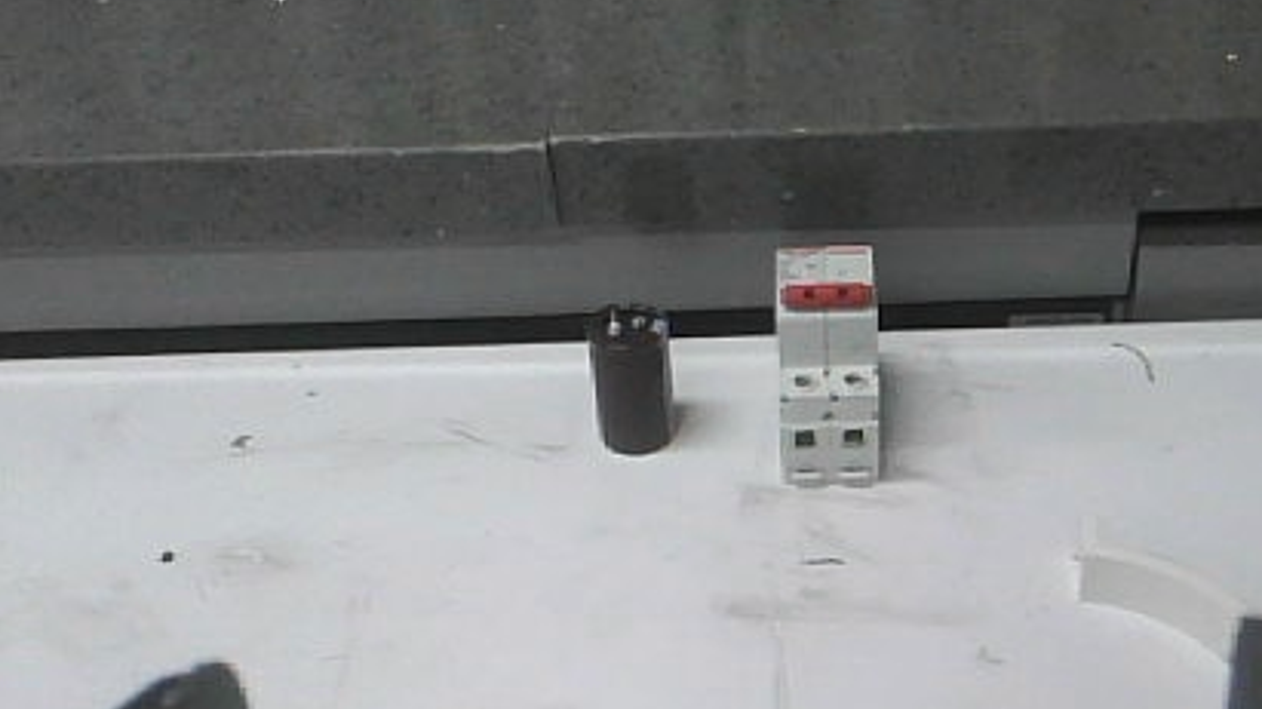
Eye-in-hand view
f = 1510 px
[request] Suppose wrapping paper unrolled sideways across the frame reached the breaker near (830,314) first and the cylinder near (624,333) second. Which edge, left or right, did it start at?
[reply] Right
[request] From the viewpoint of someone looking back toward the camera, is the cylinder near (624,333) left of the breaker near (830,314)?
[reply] No
